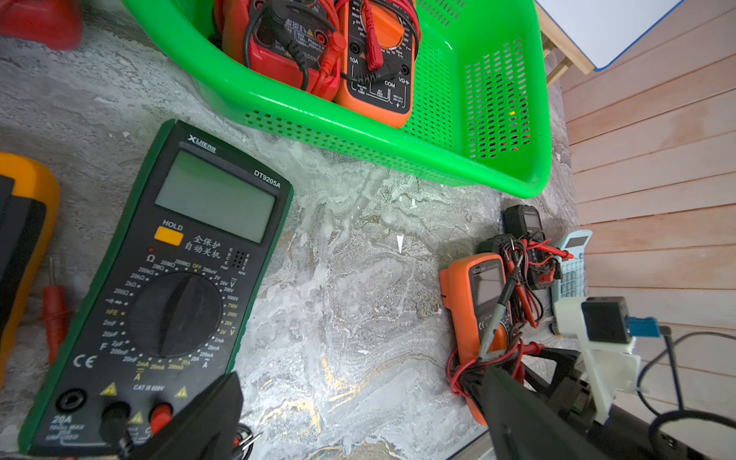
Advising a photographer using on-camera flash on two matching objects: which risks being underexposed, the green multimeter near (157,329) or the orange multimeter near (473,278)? The orange multimeter.
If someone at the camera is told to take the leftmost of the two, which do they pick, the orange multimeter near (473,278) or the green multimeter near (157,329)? The green multimeter.
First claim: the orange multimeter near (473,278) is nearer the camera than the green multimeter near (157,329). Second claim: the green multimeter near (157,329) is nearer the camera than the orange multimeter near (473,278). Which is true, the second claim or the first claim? The second claim.
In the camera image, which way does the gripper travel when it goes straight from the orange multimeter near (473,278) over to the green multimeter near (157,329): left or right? Left.
